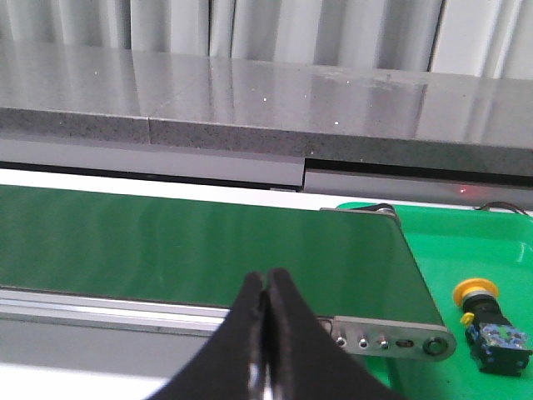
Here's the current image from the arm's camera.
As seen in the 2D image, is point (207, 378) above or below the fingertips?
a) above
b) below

b) below

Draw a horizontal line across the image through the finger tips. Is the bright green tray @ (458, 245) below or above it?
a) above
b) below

a) above

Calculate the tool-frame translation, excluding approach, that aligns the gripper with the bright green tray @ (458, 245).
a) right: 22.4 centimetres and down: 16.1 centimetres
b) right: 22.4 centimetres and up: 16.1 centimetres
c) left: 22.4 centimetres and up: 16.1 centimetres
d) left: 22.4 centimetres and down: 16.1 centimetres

a) right: 22.4 centimetres and down: 16.1 centimetres

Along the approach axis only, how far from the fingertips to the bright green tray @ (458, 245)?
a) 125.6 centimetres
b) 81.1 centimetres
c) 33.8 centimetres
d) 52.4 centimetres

c) 33.8 centimetres

